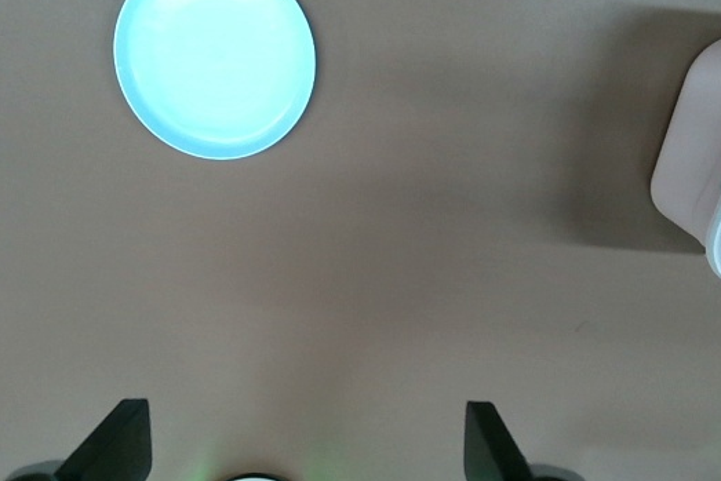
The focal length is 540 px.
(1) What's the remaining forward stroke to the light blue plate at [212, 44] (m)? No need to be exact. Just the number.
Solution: 0.36
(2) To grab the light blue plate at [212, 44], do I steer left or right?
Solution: left
